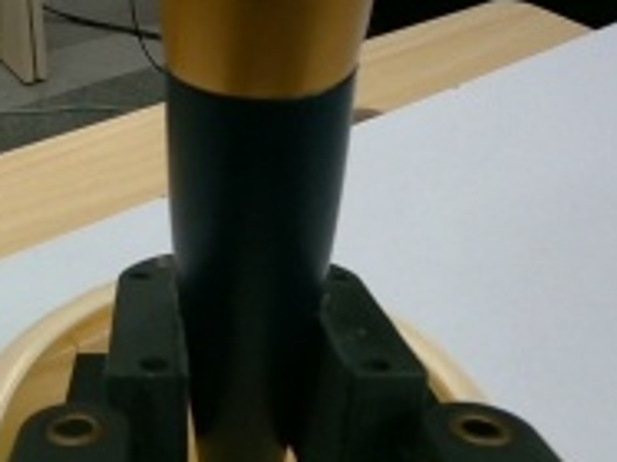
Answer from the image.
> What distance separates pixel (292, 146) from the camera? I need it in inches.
2.5 inches.
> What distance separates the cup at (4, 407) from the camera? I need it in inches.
4.4 inches.
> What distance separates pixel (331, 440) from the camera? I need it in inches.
3.2 inches.
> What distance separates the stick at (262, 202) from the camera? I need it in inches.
2.7 inches.
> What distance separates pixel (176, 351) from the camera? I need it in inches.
3.1 inches.
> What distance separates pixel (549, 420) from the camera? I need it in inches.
10.1 inches.
